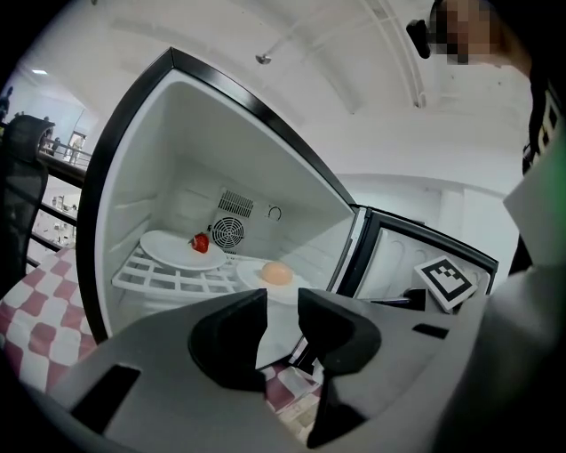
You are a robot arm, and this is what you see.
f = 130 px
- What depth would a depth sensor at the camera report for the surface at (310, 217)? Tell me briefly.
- I'd say 36.3 cm.
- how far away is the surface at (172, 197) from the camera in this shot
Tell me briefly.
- 22.8 cm from the camera.
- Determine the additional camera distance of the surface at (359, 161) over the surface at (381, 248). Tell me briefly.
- Estimated 143.8 cm.
